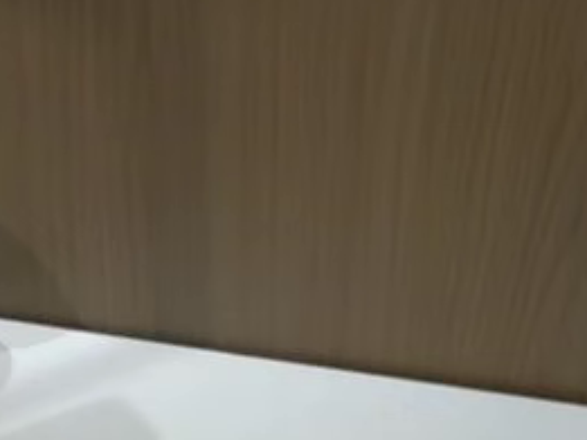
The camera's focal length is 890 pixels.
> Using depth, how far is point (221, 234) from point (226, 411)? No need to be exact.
88 millimeters
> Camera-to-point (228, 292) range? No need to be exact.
450 millimeters
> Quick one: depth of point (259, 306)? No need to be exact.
450 millimeters
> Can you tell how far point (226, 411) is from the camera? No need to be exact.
411 millimeters
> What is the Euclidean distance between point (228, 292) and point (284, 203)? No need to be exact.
58 millimeters
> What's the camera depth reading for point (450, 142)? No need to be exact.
400 millimeters
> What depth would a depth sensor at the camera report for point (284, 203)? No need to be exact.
426 millimeters
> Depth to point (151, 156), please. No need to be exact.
429 millimeters
